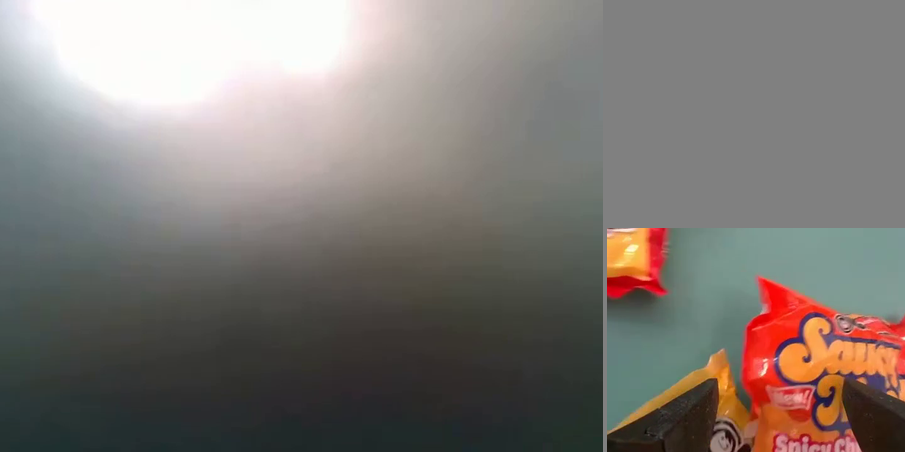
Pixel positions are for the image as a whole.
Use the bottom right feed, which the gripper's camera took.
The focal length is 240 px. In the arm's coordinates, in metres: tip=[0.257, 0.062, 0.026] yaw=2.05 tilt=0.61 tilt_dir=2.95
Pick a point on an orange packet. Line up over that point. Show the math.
Orange packet: at (838, 397)
Where the gripper would land: (781, 388)
Gap right in the image ≈ 0.023 m
Gap up in the image ≈ -0.004 m
Image right, in the arm's axes = (cos(yaw), sin(yaw)) = (cos(2.05), sin(2.05)) = (-0.461, 0.887)
Image up, in the arm's axes = (-sin(yaw), cos(yaw)) = (-0.887, -0.461)
Move = gap right × image right + gap up × image up = 0.023 × (-0.461, 0.887) + (-0.004) × (-0.887, -0.461) = (-0.007, 0.022) m
Goal = tip + move = (0.257, 0.062) + (-0.007, 0.022) = (0.250, 0.084) m
Length of the move = √((-0.007)² + 0.022²) = 0.023 m
Lined up to begin with (within 0.02 m)? 0.023 ≥ 0.02, so no
